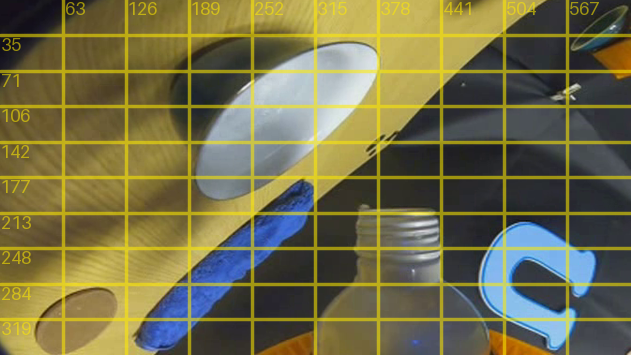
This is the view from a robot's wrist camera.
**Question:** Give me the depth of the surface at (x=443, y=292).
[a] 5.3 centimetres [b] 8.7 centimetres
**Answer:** b

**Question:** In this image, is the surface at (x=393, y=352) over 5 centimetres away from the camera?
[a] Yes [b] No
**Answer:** a

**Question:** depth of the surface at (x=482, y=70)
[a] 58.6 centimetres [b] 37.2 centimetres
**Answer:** a

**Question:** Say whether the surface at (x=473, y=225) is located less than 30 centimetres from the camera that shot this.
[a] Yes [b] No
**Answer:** b

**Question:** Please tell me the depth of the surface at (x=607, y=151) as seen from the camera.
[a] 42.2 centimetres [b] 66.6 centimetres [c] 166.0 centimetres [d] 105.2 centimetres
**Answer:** a

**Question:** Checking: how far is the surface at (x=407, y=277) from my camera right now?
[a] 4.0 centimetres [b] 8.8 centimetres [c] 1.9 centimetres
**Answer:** b

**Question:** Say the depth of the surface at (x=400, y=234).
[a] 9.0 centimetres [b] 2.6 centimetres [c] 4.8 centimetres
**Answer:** a

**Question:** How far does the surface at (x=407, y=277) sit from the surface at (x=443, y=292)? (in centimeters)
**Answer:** 1.5 centimetres

